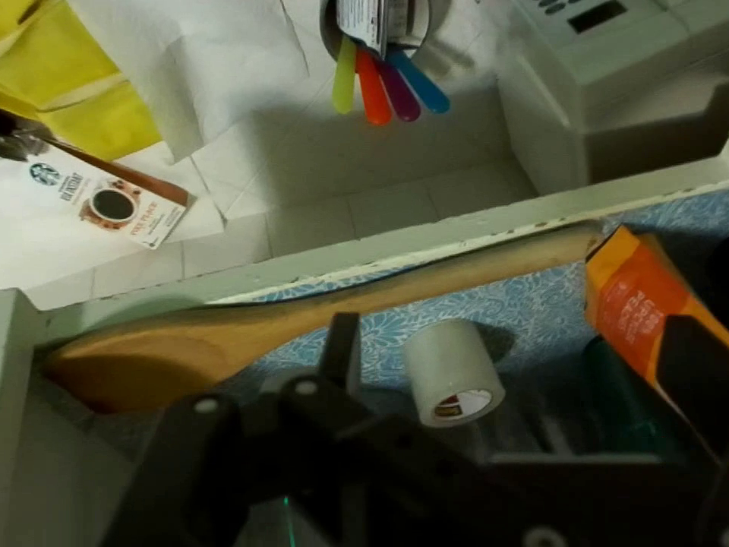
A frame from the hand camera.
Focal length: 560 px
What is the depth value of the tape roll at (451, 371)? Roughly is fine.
Its depth is about 340 millimetres.
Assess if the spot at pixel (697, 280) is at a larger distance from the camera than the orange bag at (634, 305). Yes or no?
Yes.
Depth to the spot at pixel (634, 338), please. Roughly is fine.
That's 328 millimetres.
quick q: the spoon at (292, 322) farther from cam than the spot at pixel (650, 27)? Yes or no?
No.
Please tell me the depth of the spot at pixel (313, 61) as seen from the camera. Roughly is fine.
Close to 595 millimetres.
